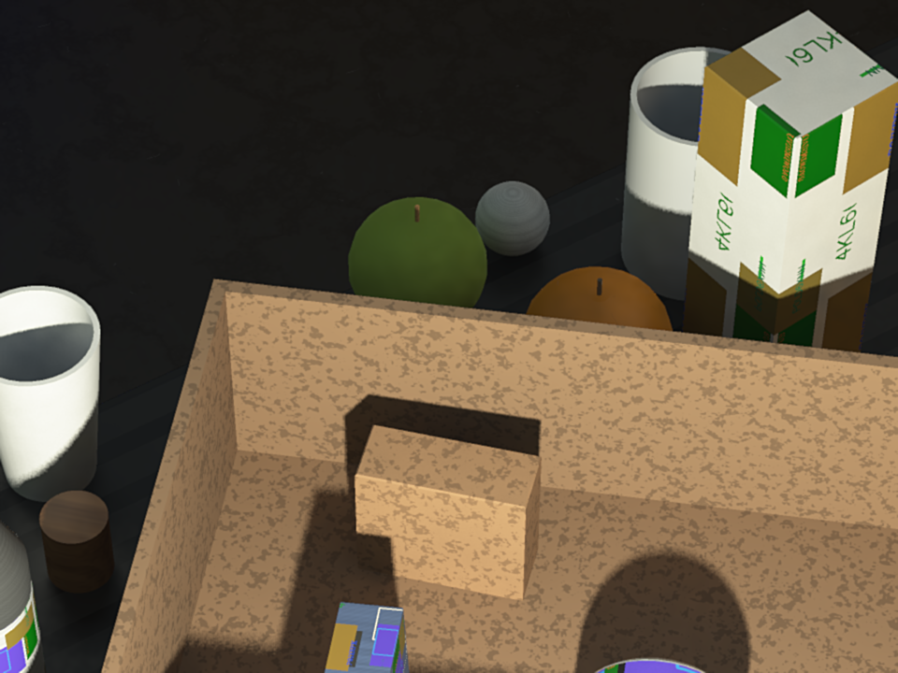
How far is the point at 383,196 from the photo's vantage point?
2755 millimetres

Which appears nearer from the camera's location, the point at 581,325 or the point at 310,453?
the point at 581,325

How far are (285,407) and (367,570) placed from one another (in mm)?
92

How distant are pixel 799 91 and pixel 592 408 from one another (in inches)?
7.26

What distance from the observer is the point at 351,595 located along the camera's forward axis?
58.29 inches

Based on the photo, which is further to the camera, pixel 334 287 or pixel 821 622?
pixel 334 287

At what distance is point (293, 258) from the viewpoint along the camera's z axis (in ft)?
8.866

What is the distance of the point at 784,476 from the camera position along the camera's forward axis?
4.899 feet

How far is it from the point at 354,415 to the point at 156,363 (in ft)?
3.697

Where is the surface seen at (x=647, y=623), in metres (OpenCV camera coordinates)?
(0.096, 0.139, 1.469)

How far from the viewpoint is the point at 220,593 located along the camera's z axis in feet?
4.861

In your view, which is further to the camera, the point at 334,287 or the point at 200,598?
the point at 334,287

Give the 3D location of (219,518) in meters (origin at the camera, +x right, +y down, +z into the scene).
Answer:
(-0.114, 0.090, 1.513)

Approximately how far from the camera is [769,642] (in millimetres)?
1462

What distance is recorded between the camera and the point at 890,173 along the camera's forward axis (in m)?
1.683

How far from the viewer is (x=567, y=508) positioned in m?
1.518

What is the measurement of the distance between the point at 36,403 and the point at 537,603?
0.260 meters
